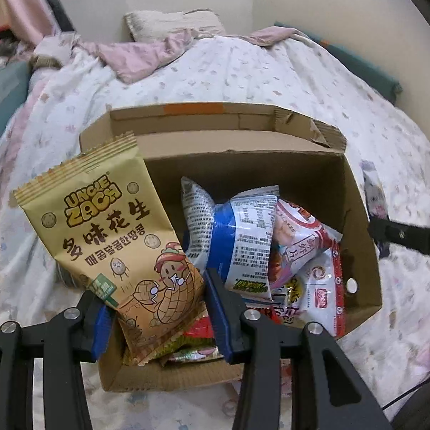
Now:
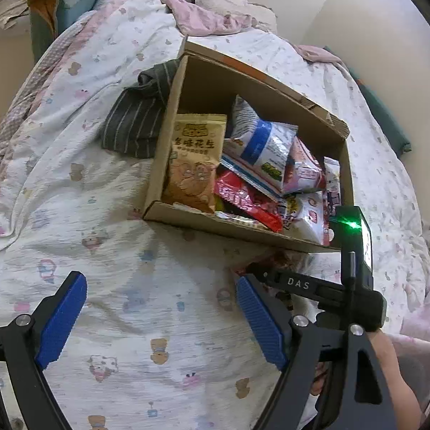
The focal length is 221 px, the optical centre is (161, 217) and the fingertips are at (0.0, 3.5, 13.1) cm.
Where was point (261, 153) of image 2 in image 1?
[229, 274]
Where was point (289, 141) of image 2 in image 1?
[268, 226]
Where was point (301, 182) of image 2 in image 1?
[295, 266]
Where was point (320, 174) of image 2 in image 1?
[321, 235]
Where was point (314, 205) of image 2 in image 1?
[322, 276]
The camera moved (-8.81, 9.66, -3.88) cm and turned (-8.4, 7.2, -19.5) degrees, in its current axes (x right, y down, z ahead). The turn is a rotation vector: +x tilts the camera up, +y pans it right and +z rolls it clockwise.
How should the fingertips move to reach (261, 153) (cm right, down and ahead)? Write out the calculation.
Same point in image 1: (229, 274)
Lens distortion: too large to triangulate
Estimated depth ≈ 20.7 cm
Right of the camera ≈ 10.5 cm
Down from the camera ≈ -6.6 cm
From the fingertips = (right, down, depth) − fingertips = (10.5, -6.6, 20.7) − (0.0, 3.5, 13.1) = (10.5, -10.1, 7.6) cm
Is that point where the fingertips would close? no
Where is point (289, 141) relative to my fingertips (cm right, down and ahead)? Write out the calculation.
Same point in image 1: (268, 226)
Lens distortion: too large to triangulate
Estimated depth ≈ 21.3 cm
Right of the camera ≈ 14.9 cm
Down from the camera ≈ -8.8 cm
From the fingertips = (right, down, depth) − fingertips = (14.9, -8.8, 21.3) − (0.0, 3.5, 13.1) = (14.9, -12.3, 8.2) cm
Is that point where the fingertips would close? no
